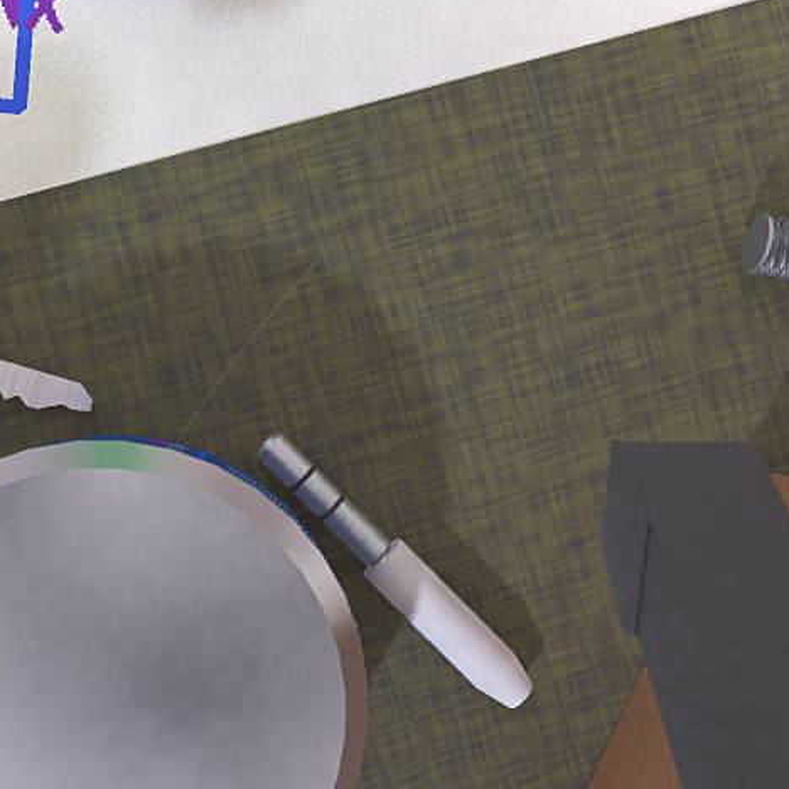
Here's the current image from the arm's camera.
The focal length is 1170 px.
Input: Which is closest to the pincers, the can located at [105, 636] or the plug located at [403, 579]?
Output: The can.
Input: Which is closest to the pincers, pixel [364, 434] or pixel [37, 66]?
Output: Pixel [364, 434].
Input: Please say if pixel [486, 349] is on the left or right of the tool.
Output: Right.
Input: how far is pixel [486, 349] in front of gripper along the direction its pointing
Output: 8.9 centimeters.
